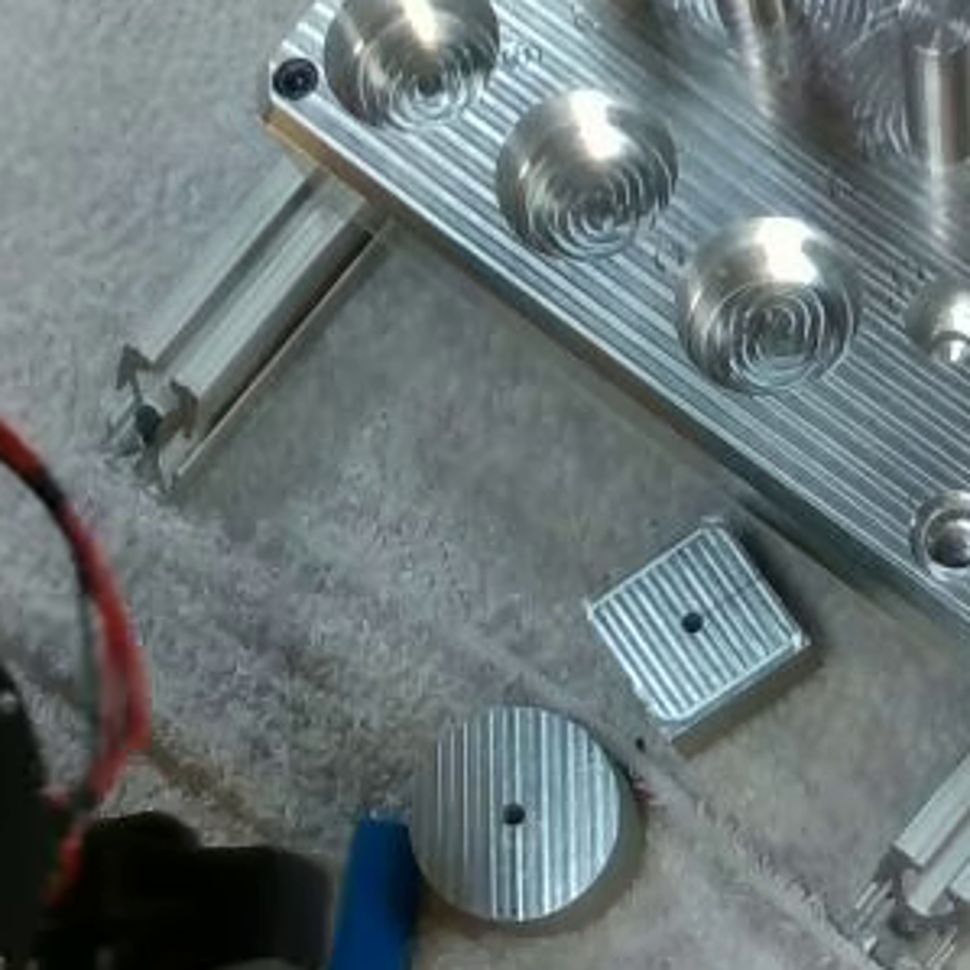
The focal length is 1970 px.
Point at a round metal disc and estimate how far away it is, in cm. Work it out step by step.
Pixel: (520, 822)
Edge pixels: (413, 819), (637, 819)
Size in the image = 637 - 413 = 224 px
Real size: about 5.1 cm
Distance from the camera = focal length * real size / size in the image = 1970 * 5.1 / 224 = 44.9 cm
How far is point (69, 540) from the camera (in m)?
0.498
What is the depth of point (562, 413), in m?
0.490
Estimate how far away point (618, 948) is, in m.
0.464
